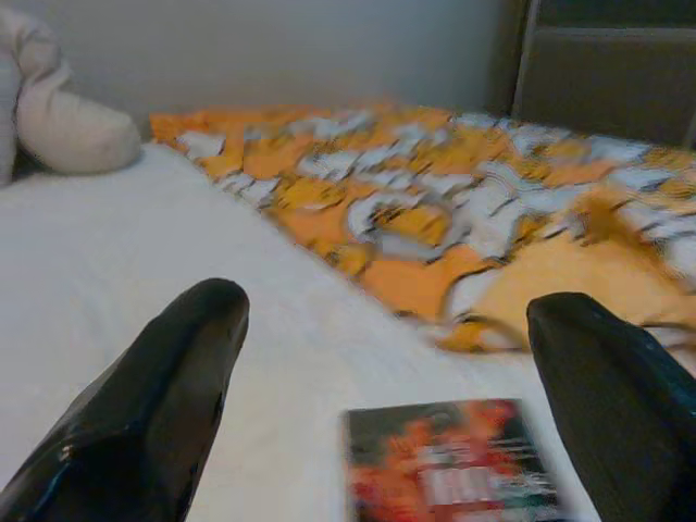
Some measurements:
As the crow flies, the point at (243, 471) to the book near (451, 469) is 14.3 cm.
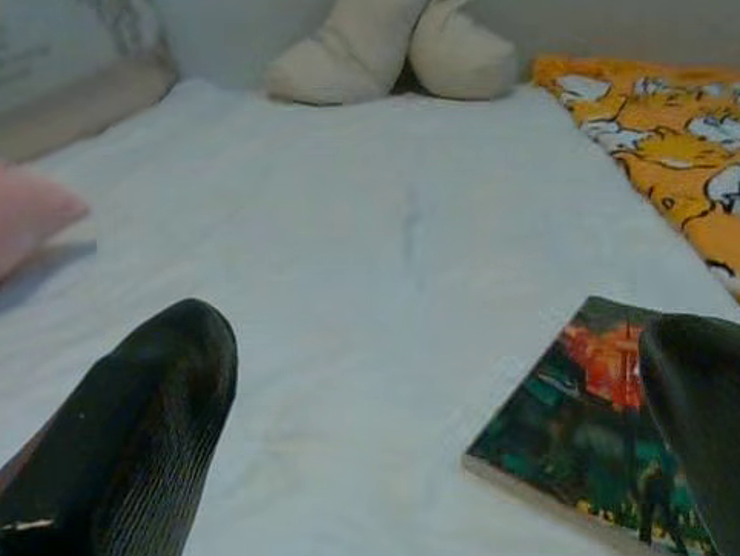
As the crow flies, the book near (614, 438) to the point at (33, 112) is 88.4 cm.
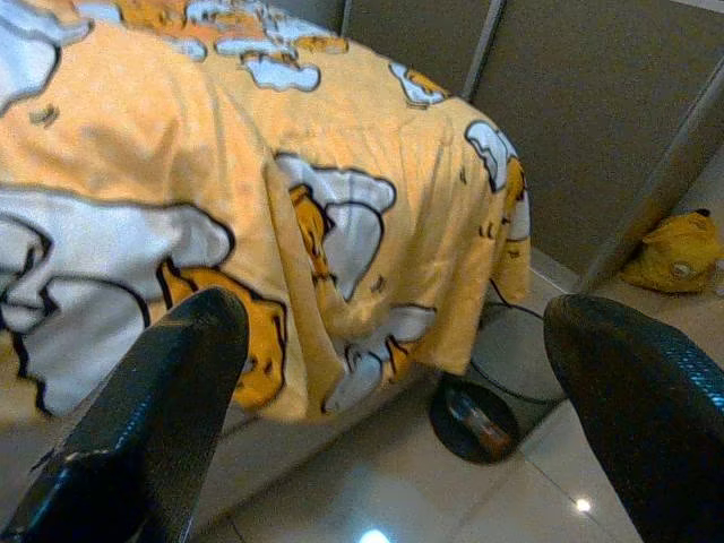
As the crow flies, the point at (353, 320) to the blanket near (373, 248) is 8.9 cm.
